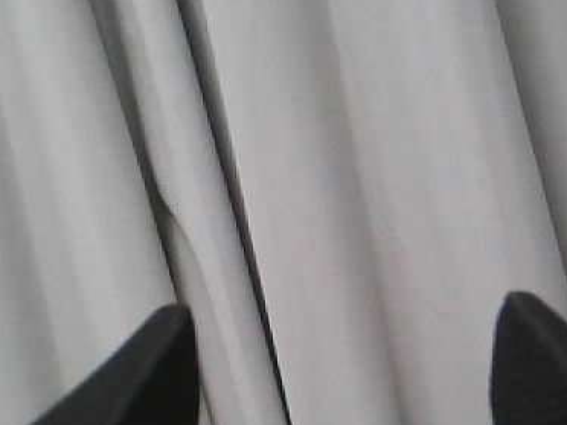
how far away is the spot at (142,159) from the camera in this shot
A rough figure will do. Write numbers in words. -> Seven hundred twenty-three millimetres.
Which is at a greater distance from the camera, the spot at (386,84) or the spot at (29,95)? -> The spot at (29,95).
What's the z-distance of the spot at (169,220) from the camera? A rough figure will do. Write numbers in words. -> Seven hundred sixteen millimetres.
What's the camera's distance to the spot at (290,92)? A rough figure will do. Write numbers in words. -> Six hundred twenty-one millimetres.
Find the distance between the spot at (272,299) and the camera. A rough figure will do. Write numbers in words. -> Six hundred fifty-seven millimetres.
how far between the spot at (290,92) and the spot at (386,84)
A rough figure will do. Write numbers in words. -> Eighty-one millimetres.
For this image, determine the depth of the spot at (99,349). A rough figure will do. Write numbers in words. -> Seven hundred sixty-one millimetres.
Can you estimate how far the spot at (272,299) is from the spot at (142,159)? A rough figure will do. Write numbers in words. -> One hundred eighty-nine millimetres.
